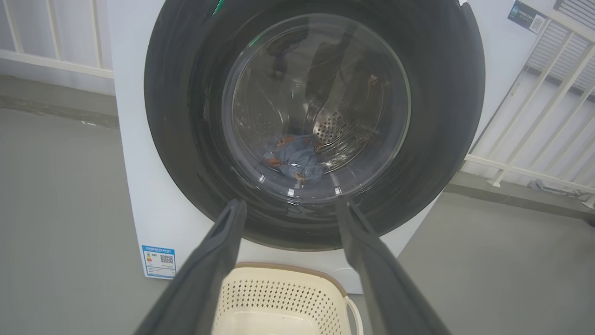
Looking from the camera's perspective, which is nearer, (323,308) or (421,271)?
(323,308)

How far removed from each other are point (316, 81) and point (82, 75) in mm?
1168

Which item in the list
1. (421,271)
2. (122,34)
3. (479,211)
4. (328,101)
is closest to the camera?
(122,34)

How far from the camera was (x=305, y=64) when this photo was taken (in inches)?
12.99

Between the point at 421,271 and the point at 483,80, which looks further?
the point at 421,271

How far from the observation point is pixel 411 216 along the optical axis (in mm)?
397

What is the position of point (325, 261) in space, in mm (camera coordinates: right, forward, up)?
(62, 500, -221)

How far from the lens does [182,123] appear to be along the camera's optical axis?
0.311m

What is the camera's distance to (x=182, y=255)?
0.465 meters

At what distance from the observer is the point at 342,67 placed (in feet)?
1.087

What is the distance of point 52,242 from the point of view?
0.519 metres

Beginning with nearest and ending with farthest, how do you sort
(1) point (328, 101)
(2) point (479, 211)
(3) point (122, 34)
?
(3) point (122, 34) → (1) point (328, 101) → (2) point (479, 211)

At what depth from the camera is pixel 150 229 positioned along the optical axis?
1.410 ft

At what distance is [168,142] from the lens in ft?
1.037

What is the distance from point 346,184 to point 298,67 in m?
0.223

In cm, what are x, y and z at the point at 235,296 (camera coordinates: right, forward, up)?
(-12.9, 47.0, -28.1)

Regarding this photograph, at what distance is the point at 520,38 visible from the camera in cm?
30.6

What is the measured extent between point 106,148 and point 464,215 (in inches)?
63.92

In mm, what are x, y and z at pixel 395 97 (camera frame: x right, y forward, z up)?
(145, 334, 95)

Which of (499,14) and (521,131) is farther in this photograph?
(521,131)

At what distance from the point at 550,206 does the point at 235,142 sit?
188.6 centimetres

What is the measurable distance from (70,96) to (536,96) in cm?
224.8

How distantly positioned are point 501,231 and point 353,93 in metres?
1.174
